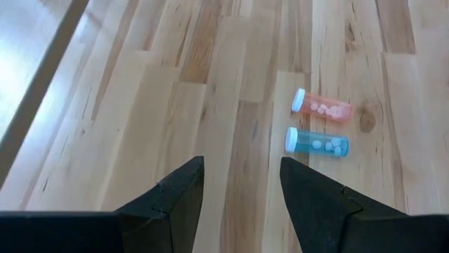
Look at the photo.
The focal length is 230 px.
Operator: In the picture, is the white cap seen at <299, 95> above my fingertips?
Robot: Yes
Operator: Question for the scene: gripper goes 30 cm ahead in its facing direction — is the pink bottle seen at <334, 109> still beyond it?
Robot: No
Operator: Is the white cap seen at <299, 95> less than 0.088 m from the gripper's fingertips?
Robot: No
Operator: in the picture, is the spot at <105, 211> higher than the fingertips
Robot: No
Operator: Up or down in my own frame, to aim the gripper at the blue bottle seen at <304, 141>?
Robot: Down
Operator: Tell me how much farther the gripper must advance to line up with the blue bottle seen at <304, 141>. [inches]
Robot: About 5.1 in
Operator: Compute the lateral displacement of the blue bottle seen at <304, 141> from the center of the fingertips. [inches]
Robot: Right: 2.9 in
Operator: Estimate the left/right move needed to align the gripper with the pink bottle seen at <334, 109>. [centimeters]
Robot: Right: 11.5 cm
